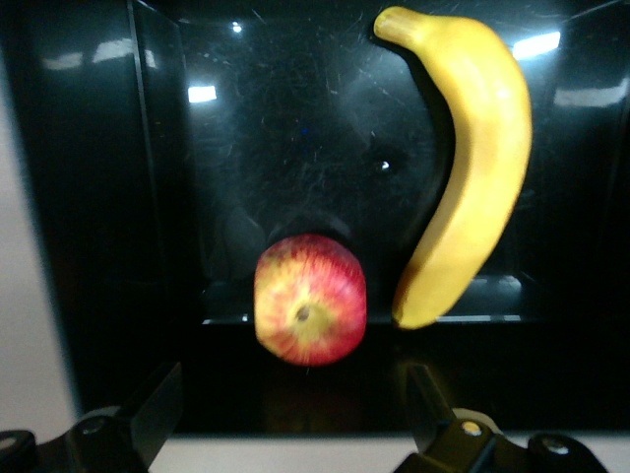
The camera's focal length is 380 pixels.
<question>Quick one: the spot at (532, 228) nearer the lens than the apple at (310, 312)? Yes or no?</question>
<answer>No</answer>
